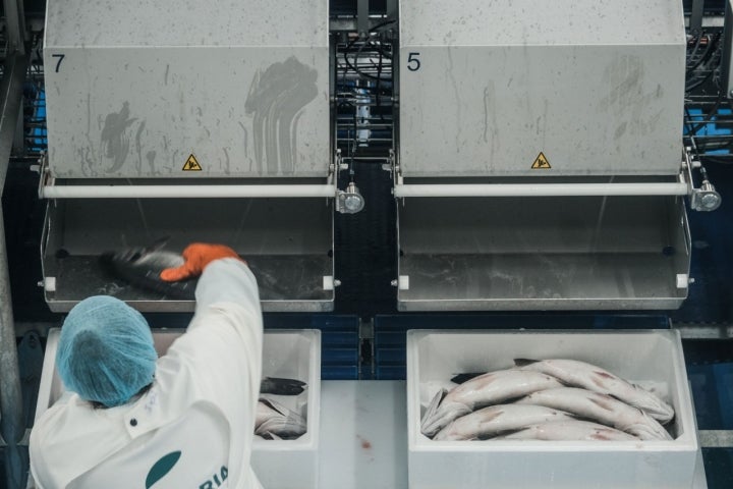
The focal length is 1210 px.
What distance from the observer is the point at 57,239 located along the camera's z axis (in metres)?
3.84

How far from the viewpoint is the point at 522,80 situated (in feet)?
11.6

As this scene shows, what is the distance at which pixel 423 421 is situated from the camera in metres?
3.62

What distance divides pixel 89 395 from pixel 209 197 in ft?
4.26

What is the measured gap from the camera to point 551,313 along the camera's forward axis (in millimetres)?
4062

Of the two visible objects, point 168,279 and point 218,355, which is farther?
point 168,279

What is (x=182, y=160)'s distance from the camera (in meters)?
3.60

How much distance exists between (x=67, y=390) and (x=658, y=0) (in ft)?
6.72

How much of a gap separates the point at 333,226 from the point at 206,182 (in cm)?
42

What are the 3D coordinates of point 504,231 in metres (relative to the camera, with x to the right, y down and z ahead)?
(0.45, -0.04, 3.92)

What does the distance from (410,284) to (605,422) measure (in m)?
0.72

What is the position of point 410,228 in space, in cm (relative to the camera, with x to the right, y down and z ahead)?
(14, -5, 392)

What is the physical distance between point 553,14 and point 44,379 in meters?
1.86

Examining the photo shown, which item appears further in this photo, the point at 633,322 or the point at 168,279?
the point at 633,322

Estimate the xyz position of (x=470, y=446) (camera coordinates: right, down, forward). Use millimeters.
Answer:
(297, 575, 3434)

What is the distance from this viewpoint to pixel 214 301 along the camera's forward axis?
2748mm

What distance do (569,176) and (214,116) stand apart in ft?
3.60

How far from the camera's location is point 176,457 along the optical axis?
248 centimetres

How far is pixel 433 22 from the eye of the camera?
351 centimetres

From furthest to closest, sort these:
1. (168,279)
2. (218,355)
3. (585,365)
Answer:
(585,365) → (168,279) → (218,355)

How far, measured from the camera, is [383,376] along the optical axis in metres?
3.95

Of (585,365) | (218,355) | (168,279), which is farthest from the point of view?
(585,365)

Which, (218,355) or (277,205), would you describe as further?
(277,205)
